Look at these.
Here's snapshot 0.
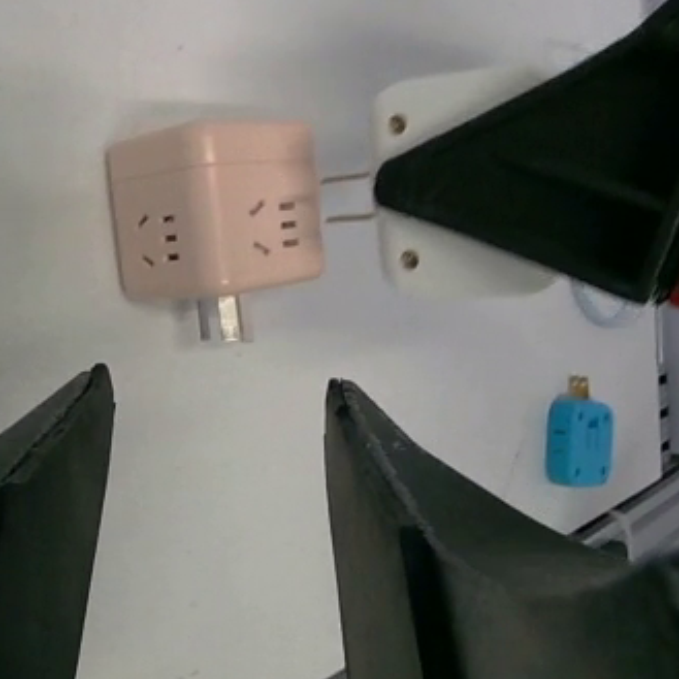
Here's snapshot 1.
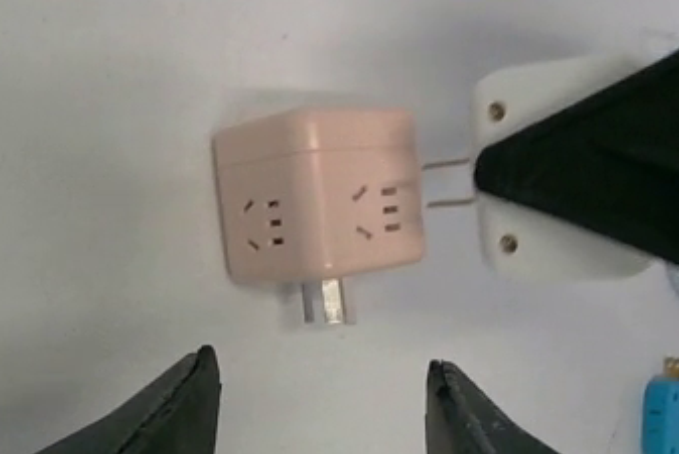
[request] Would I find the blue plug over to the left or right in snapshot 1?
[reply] right
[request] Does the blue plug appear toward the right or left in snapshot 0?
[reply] right
